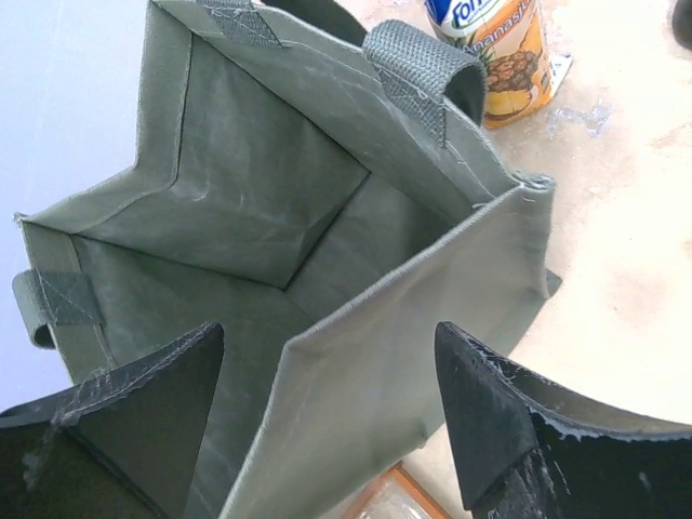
Please report the distance between the fingertips and the fabric at [289, 208].
[a] 35.6 cm [b] 17.6 cm [c] 25.0 cm [d] 50.5 cm
[c] 25.0 cm
